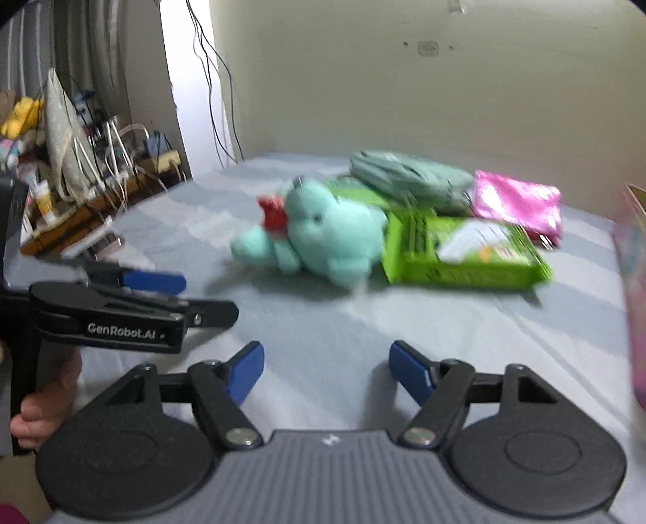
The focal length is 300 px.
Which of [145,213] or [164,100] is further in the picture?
[164,100]

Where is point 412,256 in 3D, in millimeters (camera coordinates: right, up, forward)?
(56, 19, 200)

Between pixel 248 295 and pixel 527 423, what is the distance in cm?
19.7

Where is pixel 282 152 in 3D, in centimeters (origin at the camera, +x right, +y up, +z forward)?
(-10.9, 29.8, 62.6)

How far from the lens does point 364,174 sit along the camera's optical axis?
30.7 centimetres

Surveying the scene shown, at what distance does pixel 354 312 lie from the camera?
19.7cm

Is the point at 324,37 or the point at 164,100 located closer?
the point at 324,37

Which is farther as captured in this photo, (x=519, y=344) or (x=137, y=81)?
(x=137, y=81)

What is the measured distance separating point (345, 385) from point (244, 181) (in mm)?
424

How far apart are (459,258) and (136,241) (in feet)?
1.19

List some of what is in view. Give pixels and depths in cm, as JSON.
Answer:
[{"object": "folded grey-green pouch", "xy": [407, 177], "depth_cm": 25.0}, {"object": "cluttered shelf", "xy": [80, 201], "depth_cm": 50.1}, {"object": "green packet", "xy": [464, 253], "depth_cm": 19.1}, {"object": "shiny pink pouch", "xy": [516, 204], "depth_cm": 23.8}]

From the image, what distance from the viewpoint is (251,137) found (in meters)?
0.65

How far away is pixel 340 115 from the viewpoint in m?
0.49

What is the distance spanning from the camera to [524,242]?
19.8cm

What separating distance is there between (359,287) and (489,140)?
0.33m

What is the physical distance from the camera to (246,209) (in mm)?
360

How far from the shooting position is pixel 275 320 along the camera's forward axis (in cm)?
19.5

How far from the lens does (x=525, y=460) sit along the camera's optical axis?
43 millimetres
